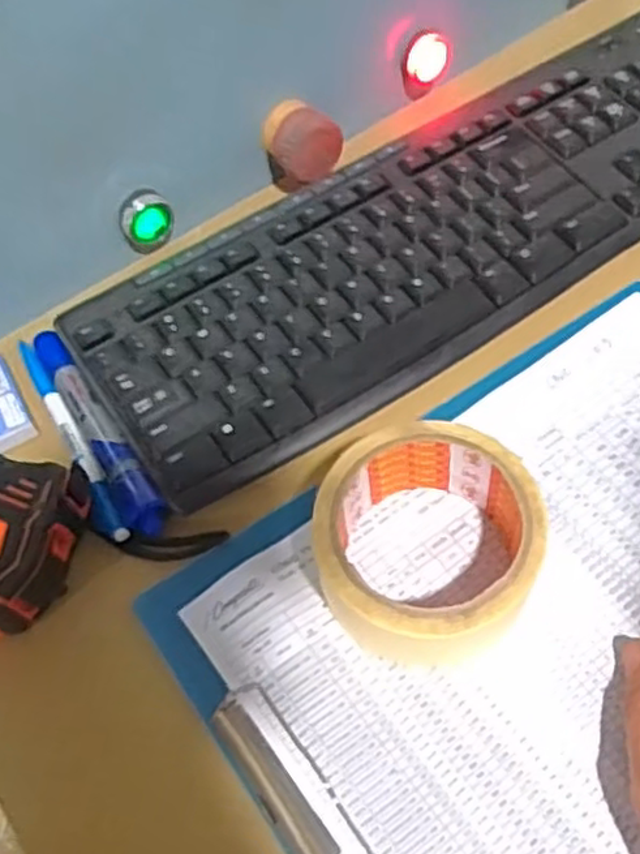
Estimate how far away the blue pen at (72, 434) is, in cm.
42.7
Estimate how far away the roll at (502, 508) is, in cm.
37.2
